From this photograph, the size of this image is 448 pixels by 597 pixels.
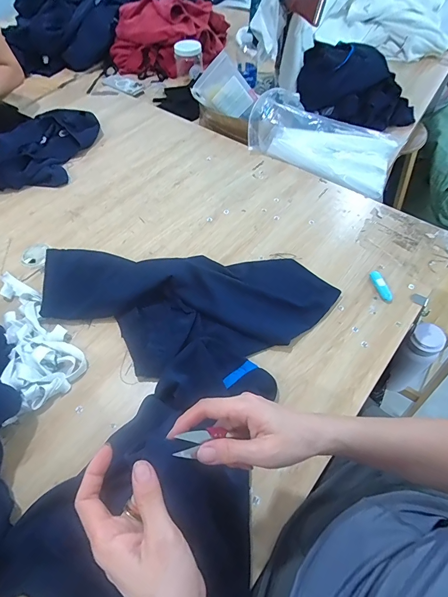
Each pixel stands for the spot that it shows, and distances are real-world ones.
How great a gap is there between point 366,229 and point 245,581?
2.123 ft

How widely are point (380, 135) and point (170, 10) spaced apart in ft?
2.810

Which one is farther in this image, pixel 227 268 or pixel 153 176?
pixel 153 176

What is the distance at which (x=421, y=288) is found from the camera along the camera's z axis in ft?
2.062

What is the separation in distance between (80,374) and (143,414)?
156 millimetres

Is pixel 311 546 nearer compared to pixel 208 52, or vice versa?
pixel 311 546

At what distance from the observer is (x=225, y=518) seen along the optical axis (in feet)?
1.456

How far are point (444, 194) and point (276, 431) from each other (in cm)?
142.3

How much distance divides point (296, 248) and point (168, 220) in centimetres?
30.0

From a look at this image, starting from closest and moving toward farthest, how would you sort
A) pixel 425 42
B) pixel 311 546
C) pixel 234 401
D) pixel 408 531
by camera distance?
pixel 234 401 < pixel 408 531 < pixel 311 546 < pixel 425 42

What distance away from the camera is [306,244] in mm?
704

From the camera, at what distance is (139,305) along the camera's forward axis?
626 mm

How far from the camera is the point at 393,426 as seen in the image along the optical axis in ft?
1.118

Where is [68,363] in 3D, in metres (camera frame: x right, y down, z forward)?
(-0.264, 0.110, 0.566)

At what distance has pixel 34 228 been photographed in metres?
0.780

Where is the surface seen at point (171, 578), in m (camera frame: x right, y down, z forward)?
(-0.035, 0.188, 0.225)

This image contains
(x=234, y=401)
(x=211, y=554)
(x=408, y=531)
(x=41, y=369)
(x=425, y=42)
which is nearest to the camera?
(x=234, y=401)

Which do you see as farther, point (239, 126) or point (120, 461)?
point (239, 126)

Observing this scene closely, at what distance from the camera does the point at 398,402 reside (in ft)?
3.926

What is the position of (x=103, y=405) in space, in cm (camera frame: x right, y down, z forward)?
(-19.7, 17.5, 54.5)

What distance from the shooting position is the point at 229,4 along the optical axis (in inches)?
59.90

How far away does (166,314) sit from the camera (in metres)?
0.620

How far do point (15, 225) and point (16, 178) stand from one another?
0.445ft
